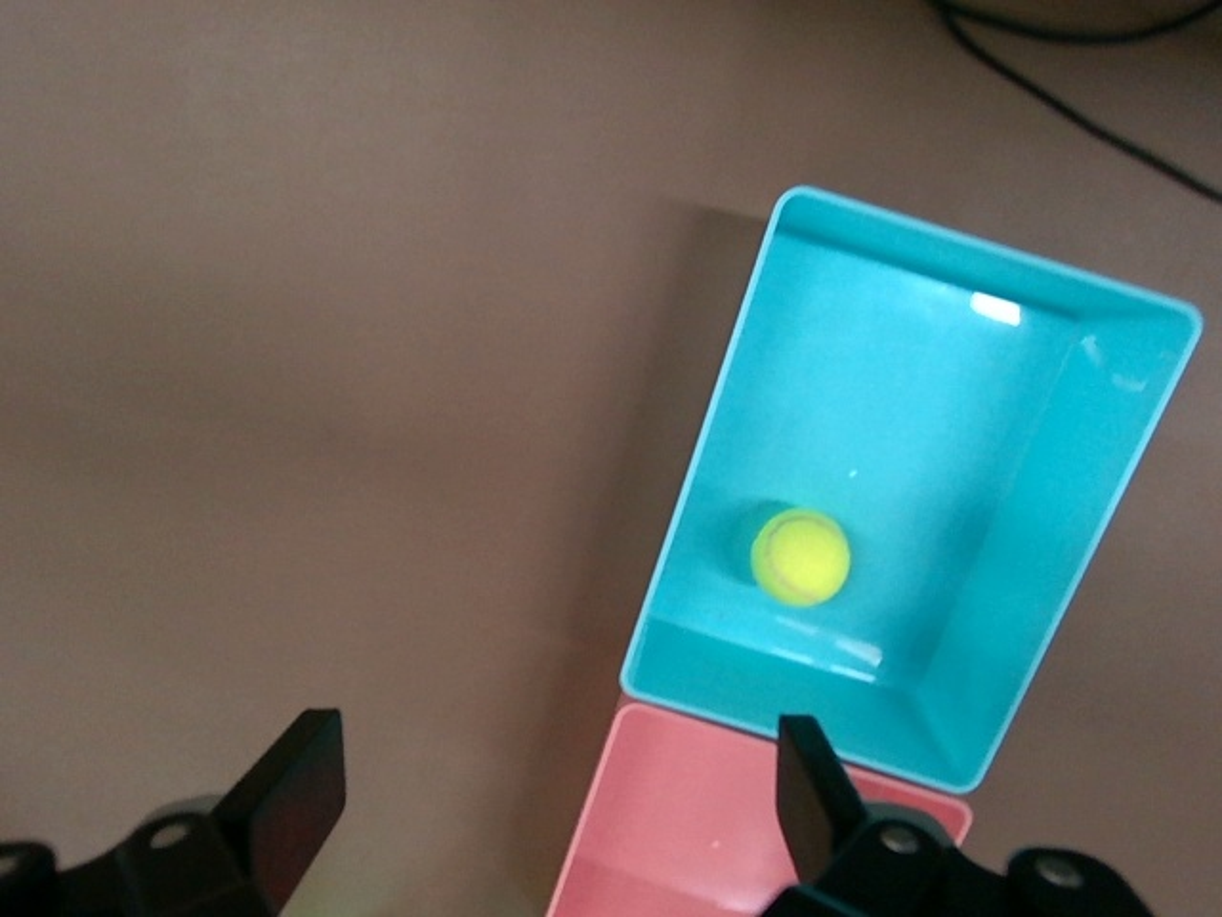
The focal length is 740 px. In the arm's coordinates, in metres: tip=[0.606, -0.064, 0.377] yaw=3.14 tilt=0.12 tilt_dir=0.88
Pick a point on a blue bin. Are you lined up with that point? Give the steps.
Blue bin: pixel (1070, 553)
Going straight down, the gripper lands at: (637, 433)
Gap right in the picture ≈ 0.264 m
Gap up in the picture ≈ -0.058 m
Picture right, in the arm's axes = (cos(yaw), sin(yaw)) = (cos(3.14), sin(3.14)) = (-1.000, 0.002)
Picture up, in the arm's axes = (-sin(yaw), cos(yaw)) = (-0.002, -1.000)
Move = gap right × picture right + gap up × picture up = 0.264 × (-1.000, 0.002) + (-0.058) × (-0.002, -1.000) = (-0.264, 0.059) m
Goal = tip + move = (0.606, -0.064) + (-0.264, 0.059) = (0.342, -0.005) m
Length of the move = √((-0.264)² + 0.059²) = 0.271 m
Lined up (within 0.02 m)? 0.271 ≥ 0.02, so no
